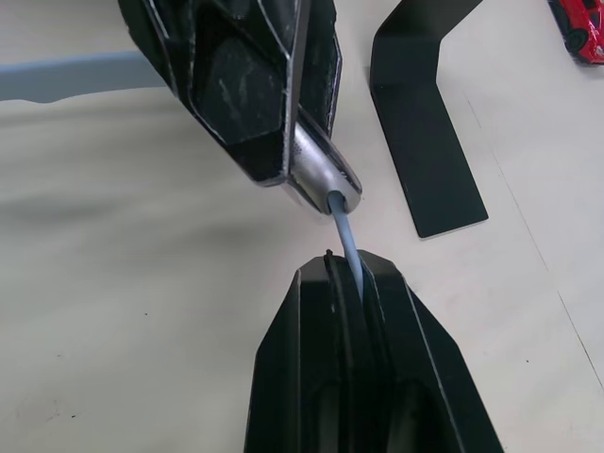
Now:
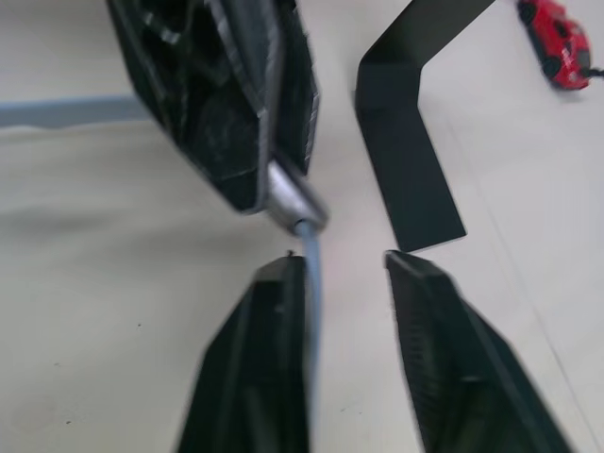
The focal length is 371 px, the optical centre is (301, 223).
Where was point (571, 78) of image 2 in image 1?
[598, 52]
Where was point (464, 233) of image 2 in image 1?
[486, 217]
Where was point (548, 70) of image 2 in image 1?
[573, 43]
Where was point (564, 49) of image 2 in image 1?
[591, 20]
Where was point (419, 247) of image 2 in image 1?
[438, 232]
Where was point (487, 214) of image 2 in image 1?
[509, 197]
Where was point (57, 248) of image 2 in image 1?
[56, 235]
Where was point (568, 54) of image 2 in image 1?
[595, 25]
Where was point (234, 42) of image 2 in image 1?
moved
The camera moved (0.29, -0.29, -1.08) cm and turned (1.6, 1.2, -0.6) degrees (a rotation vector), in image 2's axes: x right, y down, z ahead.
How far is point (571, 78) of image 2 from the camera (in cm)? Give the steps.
Match in image 1: (598, 52)
Lens distortion: small
Without the rotation = (598, 52) rotated by (-1.6, -1.2, 0.6) degrees = (584, 70)
Shift in x = 584 - 571 = 13 px
Pixels from centre = 584 - 301 = 283 px
Depth = (focal length * move right - pixels from centre * move ahead) / shift = (371 * 0.29 - 283 * (-1.08)) / 13 = (107.59 - (-305.64)) / 13 = 413.23 / 13 = 31.8 cm
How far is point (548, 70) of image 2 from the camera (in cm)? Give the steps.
Match in image 1: (573, 43)
Lens distortion: small
Without the rotation = (573, 43) rotated by (-1.6, -1.2, 0.6) degrees = (560, 61)
Shift in x = 560 - 548 = 12 px
Pixels from centre = 560 - 301 = 259 px
Depth = (focal length * move right - pixels from centre * move ahead) / shift = (371 * 0.29 - 259 * (-1.08)) / 12 = (107.59 - (-279.72)) / 12 = 387.31 / 12 = 32.3 cm
